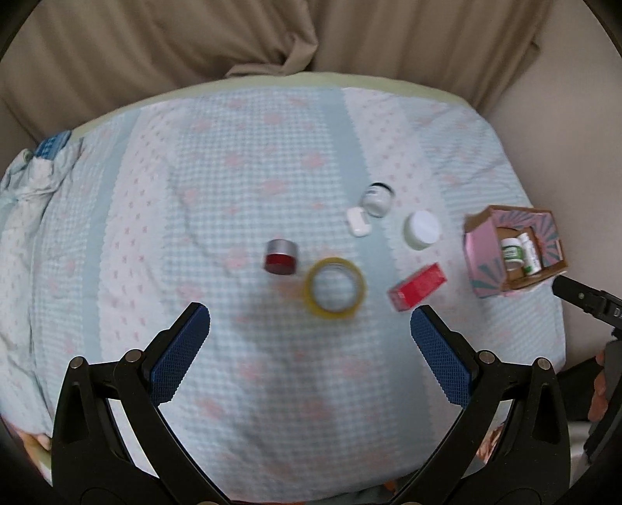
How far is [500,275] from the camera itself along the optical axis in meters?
0.35

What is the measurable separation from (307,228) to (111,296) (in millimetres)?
410

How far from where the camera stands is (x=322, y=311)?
371mm

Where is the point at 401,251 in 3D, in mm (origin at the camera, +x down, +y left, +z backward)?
(21, -171, -430)

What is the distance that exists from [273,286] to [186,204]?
235 mm

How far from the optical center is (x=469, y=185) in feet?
1.67

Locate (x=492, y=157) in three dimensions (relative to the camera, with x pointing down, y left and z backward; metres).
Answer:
(-0.269, -0.584, -0.571)

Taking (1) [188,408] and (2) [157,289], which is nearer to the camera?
(1) [188,408]

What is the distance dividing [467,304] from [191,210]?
22.78 inches

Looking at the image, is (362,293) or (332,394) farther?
(362,293)

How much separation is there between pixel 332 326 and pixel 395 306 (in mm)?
117

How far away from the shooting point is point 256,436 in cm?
28.3

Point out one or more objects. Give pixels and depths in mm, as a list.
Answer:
- pink cardboard box [482,255]: 406 mm
- black-lidded jar [376,199]: 424 mm
- white-lidded jar [422,230]: 415 mm
- red carton [418,286]: 376 mm
- yellow tape roll [335,288]: 393 mm
- white earbud case [358,222]: 436 mm

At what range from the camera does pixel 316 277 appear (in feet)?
1.30

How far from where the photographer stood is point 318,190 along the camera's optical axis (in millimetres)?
459

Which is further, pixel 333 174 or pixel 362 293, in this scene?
pixel 333 174

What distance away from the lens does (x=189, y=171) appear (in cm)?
44.7

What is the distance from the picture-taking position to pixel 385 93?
0.60m
